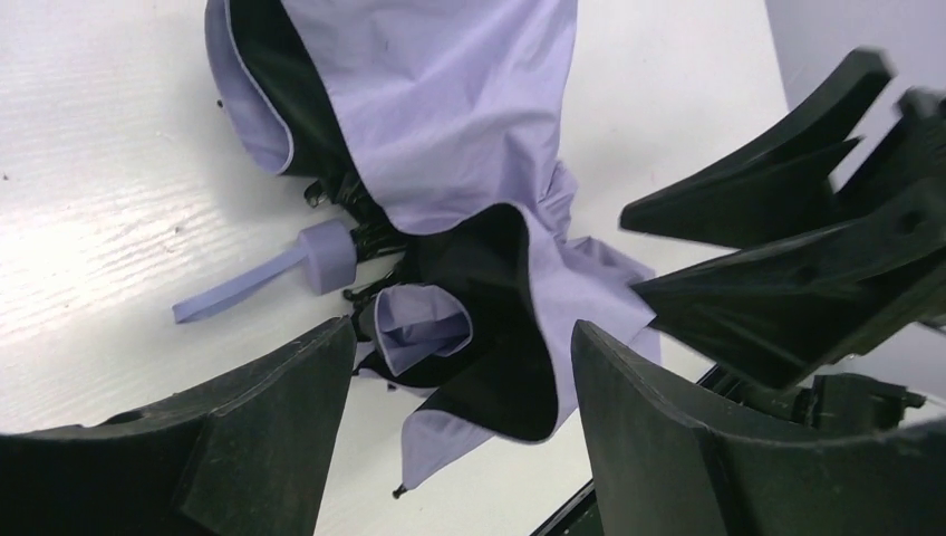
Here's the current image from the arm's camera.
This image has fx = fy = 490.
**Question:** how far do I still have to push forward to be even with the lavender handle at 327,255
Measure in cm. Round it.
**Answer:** ~9 cm.

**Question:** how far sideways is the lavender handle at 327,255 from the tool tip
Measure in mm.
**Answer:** 77 mm to the left.

